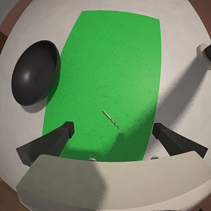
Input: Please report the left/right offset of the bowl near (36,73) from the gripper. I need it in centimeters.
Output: left by 22 centimeters
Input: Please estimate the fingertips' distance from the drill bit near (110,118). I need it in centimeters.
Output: approximately 9 centimeters
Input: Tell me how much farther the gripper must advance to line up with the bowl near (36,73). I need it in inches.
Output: approximately 6 inches
